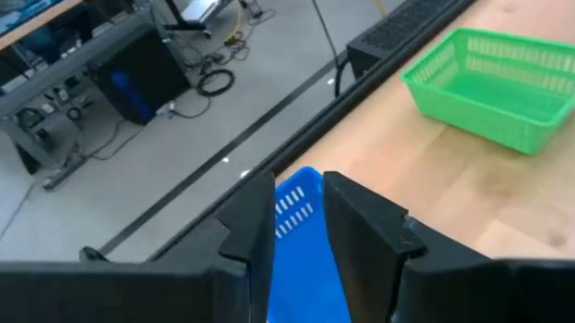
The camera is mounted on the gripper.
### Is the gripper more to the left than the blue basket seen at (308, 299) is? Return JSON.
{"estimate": true}

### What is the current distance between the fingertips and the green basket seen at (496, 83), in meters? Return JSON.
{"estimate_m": 0.400}

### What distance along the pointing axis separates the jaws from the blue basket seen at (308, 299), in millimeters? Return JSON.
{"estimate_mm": 144}

